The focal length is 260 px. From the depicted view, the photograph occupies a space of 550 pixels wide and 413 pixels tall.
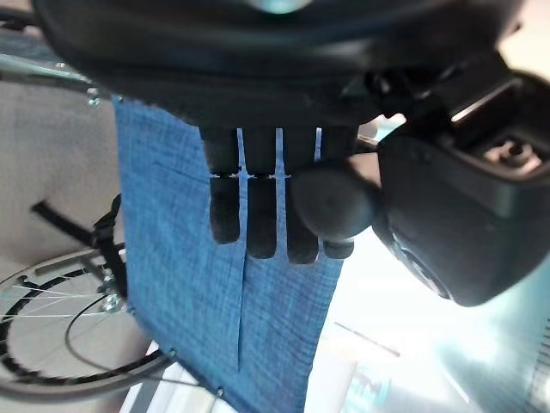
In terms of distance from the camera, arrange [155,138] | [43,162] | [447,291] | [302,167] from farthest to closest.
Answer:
[43,162], [155,138], [302,167], [447,291]

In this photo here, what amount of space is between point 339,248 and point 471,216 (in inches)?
3.05

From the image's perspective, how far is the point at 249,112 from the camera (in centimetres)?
7.0

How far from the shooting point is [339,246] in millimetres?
125

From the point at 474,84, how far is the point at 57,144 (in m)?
0.96

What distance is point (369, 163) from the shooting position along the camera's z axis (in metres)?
0.09

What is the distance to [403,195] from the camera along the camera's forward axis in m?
0.07

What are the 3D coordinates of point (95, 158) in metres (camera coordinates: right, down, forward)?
(-0.584, -0.173, 0.788)

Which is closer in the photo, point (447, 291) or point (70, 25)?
point (70, 25)

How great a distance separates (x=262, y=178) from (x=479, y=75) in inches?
3.88

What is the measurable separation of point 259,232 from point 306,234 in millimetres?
24

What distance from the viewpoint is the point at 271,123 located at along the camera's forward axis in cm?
8.2

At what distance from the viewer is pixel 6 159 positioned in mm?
624

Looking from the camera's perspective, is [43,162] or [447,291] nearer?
[447,291]

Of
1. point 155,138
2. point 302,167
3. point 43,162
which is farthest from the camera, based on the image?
point 43,162

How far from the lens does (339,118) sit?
0.247ft

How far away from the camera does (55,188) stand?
28.77 inches

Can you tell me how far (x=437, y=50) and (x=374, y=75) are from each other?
0.043 feet

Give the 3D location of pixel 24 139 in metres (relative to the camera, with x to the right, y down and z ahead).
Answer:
(-0.672, -0.193, 0.652)

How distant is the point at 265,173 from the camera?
0.13 metres

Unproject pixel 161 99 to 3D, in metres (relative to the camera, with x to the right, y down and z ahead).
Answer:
(-0.029, -0.027, 0.059)

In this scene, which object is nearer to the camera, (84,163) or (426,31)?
(426,31)

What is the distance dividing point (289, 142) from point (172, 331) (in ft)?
1.66
